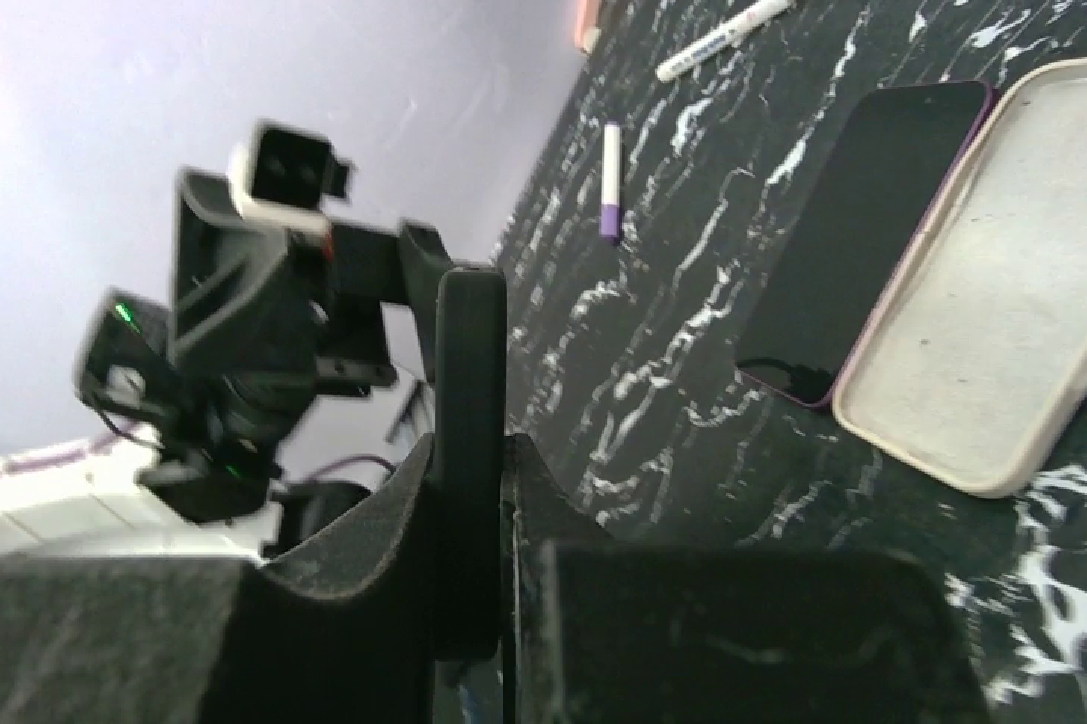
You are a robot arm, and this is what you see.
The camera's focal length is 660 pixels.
Say the depth of the purple-capped pen. Answer in a sentence. -> Measured from the camera, the purple-capped pen is 50.0 cm away.
Length of the purple-rimmed dark-screened phone (longest side)? Answer in a sentence. -> Based on the photo, the length of the purple-rimmed dark-screened phone is estimated at 14.6 cm.
Q: distance between the phone case at (1018, 290) and the purple-rimmed dark-screened phone at (911, 124)? Answer in a sentence. -> distance from the phone case at (1018, 290) to the purple-rimmed dark-screened phone at (911, 124) is roughly 9.7 cm
Estimate the distance between the camera and the purple-rimmed dark-screened phone. Answer in a sentence. -> From the viewpoint of this photo, the purple-rimmed dark-screened phone is 28.1 cm away.
